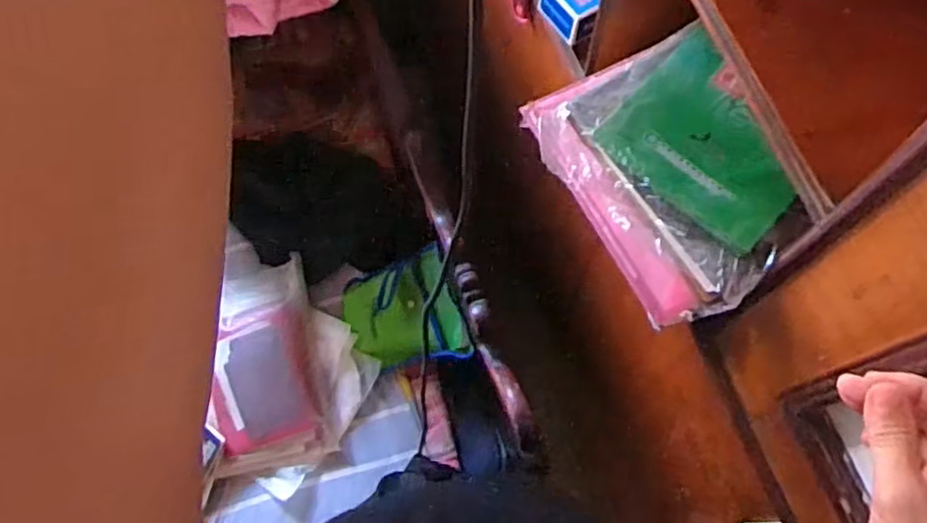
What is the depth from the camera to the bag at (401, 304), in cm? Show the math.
Edges: (425, 246), (468, 357)
Actual span parallel to the image plane ≈ 18.5 cm
Apparent span = √((468 - 425)² + (357 - 246)²) = 119 px
Focal length ≈ 680 px
Depth = focal length × actual span / apparent span = 680 × 18.5 / 119 = 105.7 cm
